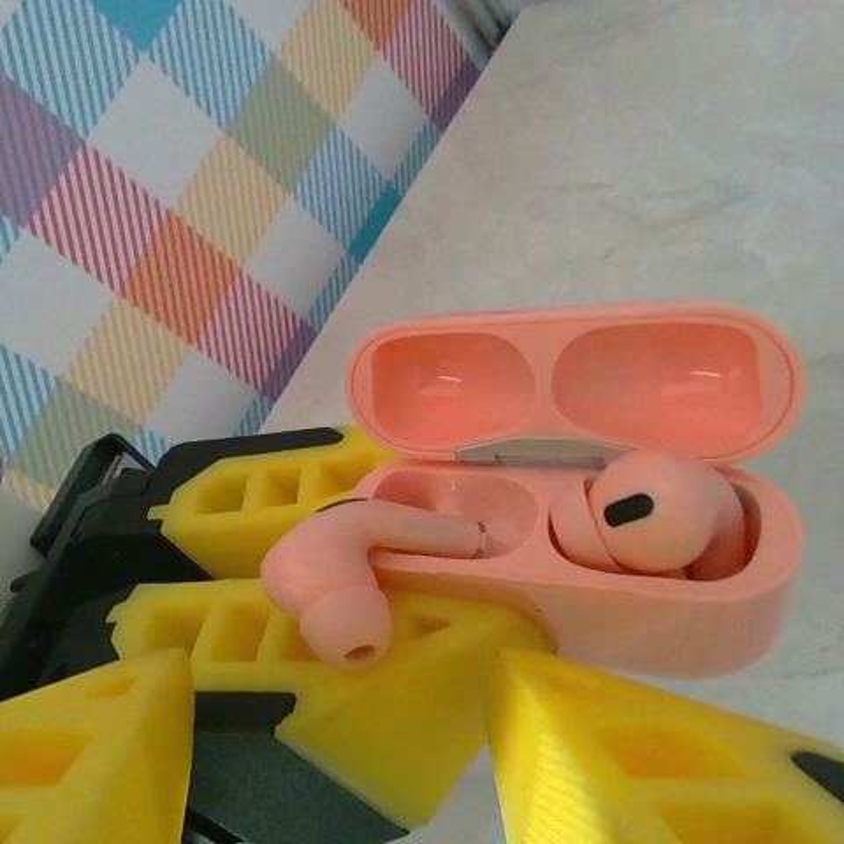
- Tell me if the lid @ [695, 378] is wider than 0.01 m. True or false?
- True.
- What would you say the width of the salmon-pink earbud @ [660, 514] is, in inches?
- Roughly 0.6 in.
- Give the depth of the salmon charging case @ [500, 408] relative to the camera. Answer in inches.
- Roughly 4.0 in.
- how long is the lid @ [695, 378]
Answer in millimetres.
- Roughly 58 mm.
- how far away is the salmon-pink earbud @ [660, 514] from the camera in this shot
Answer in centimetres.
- Roughly 7.9 cm.
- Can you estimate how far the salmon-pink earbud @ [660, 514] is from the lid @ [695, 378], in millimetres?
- Roughly 22 mm.
